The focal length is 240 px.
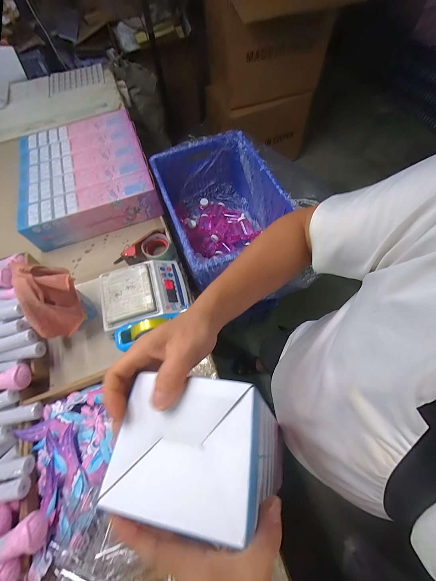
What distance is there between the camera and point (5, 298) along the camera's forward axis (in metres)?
0.69

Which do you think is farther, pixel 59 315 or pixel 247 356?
pixel 247 356

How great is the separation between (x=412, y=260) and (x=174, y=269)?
0.60 metres

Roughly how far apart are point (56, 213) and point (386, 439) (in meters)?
0.89

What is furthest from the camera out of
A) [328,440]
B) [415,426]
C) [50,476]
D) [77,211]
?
[77,211]

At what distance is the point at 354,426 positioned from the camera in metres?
0.25

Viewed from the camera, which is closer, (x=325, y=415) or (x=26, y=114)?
(x=325, y=415)

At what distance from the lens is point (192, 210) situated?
1082mm

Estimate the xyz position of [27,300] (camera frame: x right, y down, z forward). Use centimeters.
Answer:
(-40.5, 2.1, 51.2)

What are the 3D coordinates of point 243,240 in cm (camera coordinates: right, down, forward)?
(10.4, -20.6, 99.5)

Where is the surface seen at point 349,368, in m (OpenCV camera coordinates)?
(0.138, 0.081, 0.252)

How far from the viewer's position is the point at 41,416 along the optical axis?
1.776 ft

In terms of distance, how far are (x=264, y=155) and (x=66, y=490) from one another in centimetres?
107.5

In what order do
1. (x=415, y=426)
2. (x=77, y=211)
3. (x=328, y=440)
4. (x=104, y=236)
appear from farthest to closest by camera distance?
(x=104, y=236)
(x=77, y=211)
(x=328, y=440)
(x=415, y=426)

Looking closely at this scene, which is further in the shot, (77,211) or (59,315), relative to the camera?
(77,211)

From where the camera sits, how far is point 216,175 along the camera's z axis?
989 millimetres

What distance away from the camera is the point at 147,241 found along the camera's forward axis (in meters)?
0.75

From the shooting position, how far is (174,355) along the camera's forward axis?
0.21 meters

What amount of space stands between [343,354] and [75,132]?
116.2cm

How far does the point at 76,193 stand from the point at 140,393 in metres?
0.77

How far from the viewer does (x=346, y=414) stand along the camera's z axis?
0.26m

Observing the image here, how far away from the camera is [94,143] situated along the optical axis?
87.6 cm

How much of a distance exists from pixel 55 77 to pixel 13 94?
10.09 inches
